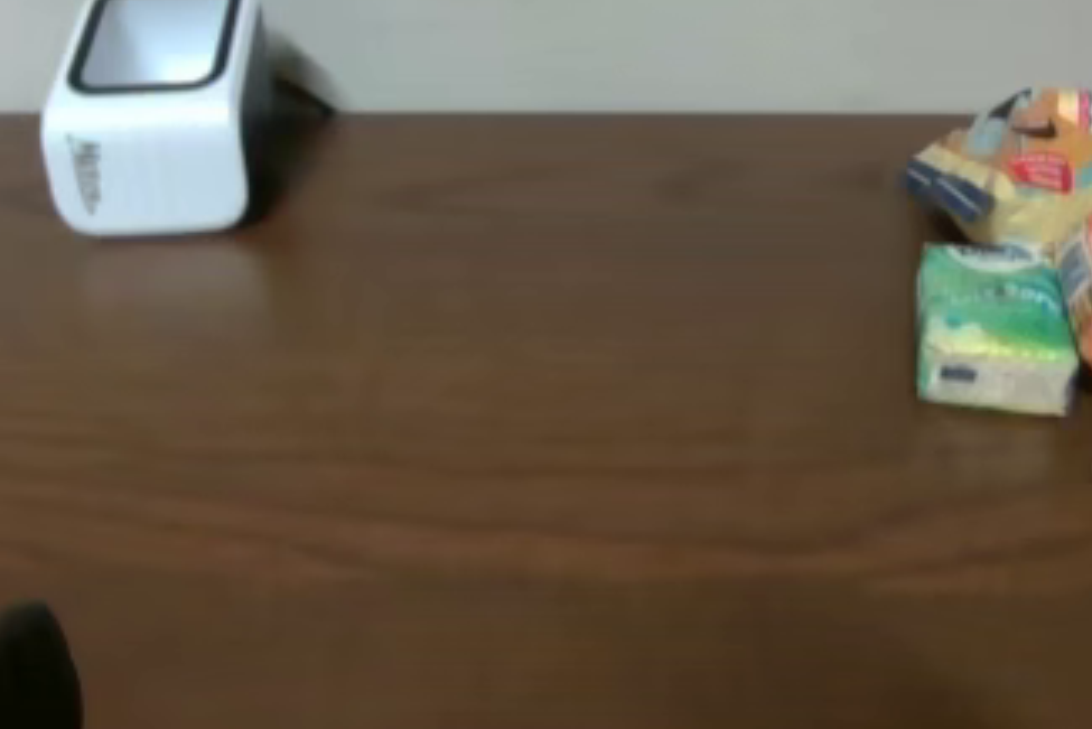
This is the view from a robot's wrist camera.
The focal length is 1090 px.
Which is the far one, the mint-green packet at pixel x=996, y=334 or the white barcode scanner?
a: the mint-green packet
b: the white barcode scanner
b

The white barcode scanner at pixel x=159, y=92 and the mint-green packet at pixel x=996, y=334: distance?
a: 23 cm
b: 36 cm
b

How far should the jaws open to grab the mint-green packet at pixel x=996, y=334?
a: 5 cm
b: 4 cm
a

